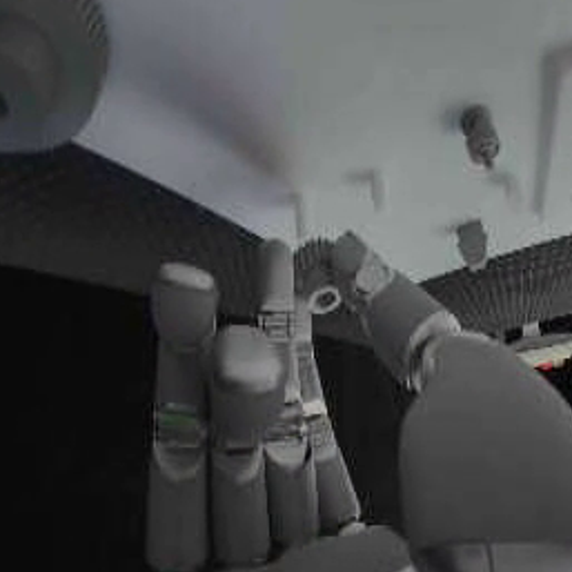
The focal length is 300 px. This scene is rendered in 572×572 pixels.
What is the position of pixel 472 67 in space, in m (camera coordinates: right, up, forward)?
(0.061, 0.067, 0.085)

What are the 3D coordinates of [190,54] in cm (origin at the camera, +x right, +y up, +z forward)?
(-3.3, 5.9, 8.8)

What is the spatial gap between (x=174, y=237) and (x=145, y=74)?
100 millimetres

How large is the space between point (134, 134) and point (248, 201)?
0.063m

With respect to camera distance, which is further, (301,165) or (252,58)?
(301,165)

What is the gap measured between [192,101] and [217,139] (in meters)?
0.018

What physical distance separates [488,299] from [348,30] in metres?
0.361

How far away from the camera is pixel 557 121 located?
0.086 metres

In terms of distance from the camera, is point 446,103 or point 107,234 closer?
point 446,103

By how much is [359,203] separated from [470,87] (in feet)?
0.258

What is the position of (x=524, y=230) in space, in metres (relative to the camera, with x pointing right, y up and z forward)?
(0.172, 0.042, 0.176)

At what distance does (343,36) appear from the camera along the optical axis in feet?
0.277

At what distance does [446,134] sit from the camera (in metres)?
0.115

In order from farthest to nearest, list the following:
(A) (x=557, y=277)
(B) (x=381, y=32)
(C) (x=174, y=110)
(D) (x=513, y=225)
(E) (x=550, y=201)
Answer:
1. (A) (x=557, y=277)
2. (D) (x=513, y=225)
3. (E) (x=550, y=201)
4. (C) (x=174, y=110)
5. (B) (x=381, y=32)

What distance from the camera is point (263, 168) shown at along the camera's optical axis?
5.39 inches

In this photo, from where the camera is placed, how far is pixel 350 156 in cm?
13.2

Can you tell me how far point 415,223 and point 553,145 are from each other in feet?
0.302

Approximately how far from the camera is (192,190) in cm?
14.6

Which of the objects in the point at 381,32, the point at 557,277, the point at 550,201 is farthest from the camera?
the point at 557,277

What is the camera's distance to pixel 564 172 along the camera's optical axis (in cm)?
11.0

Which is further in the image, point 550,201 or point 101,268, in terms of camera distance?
point 101,268

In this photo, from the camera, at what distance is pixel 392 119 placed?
111 mm

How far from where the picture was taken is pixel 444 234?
18.9 centimetres
